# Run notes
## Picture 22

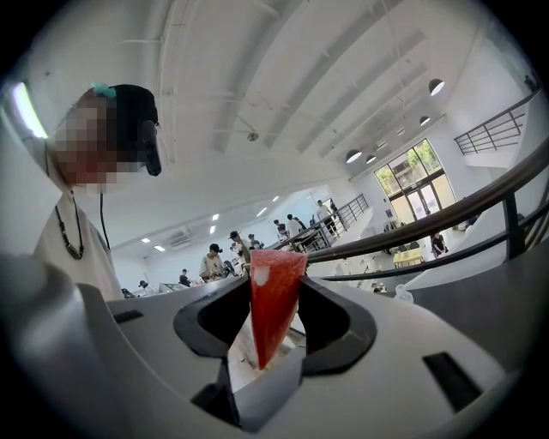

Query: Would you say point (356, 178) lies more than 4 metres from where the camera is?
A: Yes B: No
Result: A
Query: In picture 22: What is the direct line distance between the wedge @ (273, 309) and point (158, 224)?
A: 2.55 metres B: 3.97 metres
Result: A
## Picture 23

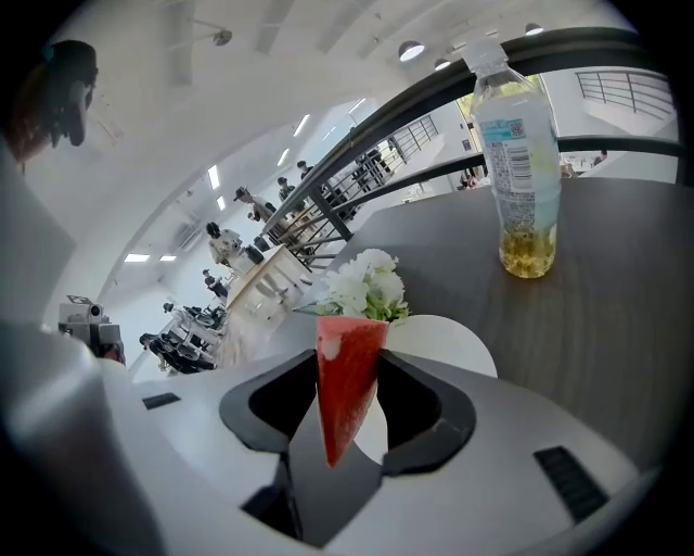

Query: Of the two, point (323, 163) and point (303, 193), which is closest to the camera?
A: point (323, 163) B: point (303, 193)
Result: A
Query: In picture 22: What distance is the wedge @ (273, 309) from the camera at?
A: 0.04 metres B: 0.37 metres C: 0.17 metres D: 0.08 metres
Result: D
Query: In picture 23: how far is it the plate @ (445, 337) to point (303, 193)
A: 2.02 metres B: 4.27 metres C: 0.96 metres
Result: C
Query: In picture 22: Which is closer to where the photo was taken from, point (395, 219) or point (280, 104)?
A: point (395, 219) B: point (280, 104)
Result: B
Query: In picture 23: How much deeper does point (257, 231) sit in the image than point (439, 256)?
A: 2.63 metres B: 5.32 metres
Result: B
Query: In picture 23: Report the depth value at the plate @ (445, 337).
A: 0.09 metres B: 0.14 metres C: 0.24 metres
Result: B
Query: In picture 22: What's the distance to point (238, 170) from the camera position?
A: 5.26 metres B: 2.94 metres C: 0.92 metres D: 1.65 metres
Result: B
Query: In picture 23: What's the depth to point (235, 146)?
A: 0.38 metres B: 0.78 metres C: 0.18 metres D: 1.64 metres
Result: D
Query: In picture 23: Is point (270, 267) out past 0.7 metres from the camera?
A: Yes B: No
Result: A
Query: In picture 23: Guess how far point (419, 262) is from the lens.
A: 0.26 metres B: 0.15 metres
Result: A
